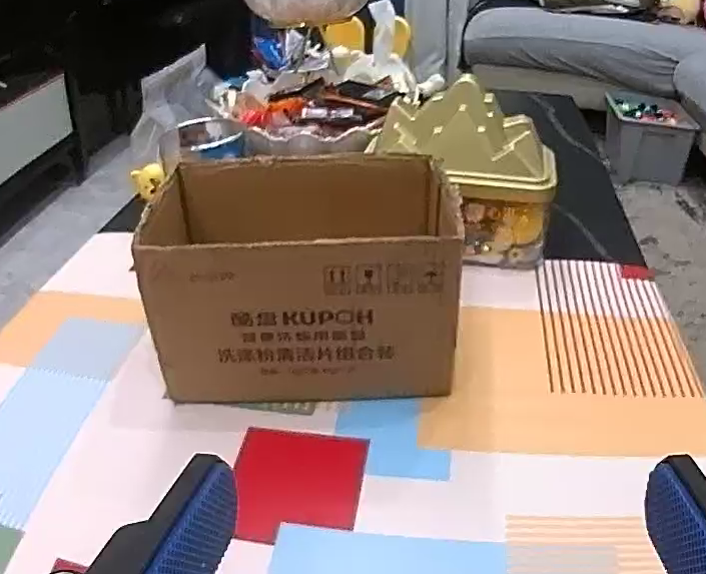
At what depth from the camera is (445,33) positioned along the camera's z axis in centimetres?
266.8

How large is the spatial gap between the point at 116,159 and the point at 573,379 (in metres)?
2.026

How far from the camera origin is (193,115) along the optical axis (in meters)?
0.842

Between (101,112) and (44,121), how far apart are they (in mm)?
535

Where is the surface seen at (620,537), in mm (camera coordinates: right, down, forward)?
(175, 170, 363)

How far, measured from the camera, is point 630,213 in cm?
161.4

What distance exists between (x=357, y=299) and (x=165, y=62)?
2073mm

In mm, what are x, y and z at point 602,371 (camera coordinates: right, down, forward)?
(217, 75, 507)

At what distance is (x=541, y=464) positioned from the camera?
0.425 metres

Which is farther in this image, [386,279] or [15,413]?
[15,413]

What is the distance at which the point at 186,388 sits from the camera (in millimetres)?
482

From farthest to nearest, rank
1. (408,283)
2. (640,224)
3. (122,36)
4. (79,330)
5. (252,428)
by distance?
(122,36) > (640,224) > (79,330) > (252,428) > (408,283)

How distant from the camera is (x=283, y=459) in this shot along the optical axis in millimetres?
444

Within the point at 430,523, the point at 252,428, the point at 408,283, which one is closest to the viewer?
the point at 430,523

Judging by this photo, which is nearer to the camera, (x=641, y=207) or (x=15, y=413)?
(x=15, y=413)

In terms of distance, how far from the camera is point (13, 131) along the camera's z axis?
1.568m

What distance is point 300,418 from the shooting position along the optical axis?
18.86 inches

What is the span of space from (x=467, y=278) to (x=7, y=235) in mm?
1590

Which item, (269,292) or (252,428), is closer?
(269,292)

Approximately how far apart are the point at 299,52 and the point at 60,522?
1.015 m

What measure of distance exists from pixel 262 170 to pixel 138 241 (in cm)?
14.8

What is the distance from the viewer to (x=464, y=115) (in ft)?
1.969

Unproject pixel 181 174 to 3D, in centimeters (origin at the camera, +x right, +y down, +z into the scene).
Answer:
(-15.4, -9.8, 53.1)
